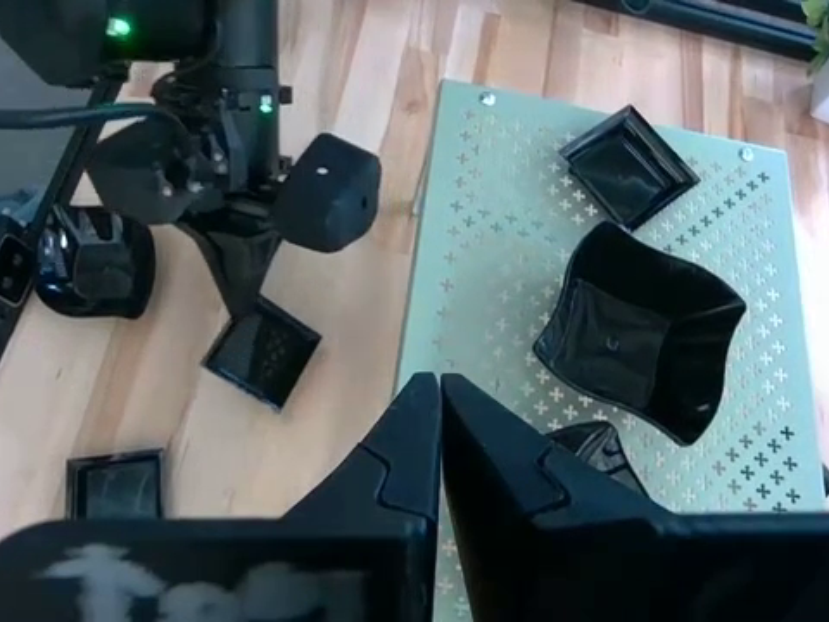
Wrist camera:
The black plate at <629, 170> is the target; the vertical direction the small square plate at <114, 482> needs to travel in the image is up.
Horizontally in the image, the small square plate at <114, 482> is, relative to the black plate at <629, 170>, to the left.
